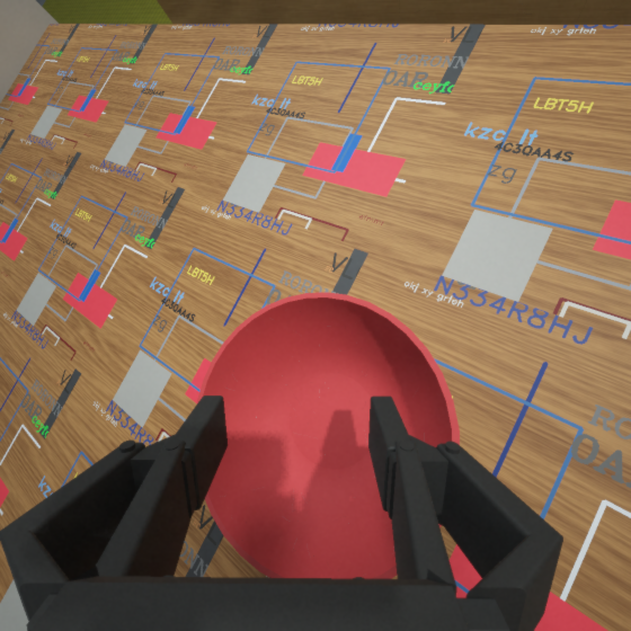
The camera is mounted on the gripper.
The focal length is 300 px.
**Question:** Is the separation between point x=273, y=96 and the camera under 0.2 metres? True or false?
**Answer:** false

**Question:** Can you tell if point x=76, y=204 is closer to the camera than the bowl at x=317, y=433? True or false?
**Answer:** false

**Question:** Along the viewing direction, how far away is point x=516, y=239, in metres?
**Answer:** roughly 0.182 metres

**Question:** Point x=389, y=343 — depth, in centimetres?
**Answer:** roughly 16.6 centimetres

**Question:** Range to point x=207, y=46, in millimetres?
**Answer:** roughly 338 millimetres

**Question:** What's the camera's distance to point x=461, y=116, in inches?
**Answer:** roughly 8.4 inches

